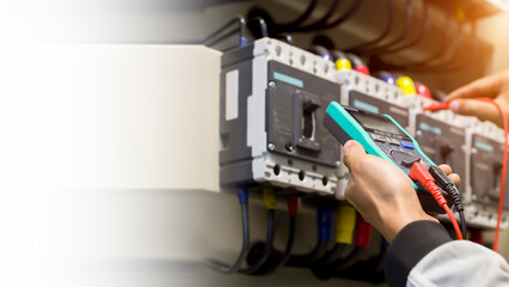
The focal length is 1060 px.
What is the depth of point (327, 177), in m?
1.250
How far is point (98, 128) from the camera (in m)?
1.169
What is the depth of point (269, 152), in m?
1.182
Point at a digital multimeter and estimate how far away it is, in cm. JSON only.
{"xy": [381, 142], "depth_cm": 107.0}
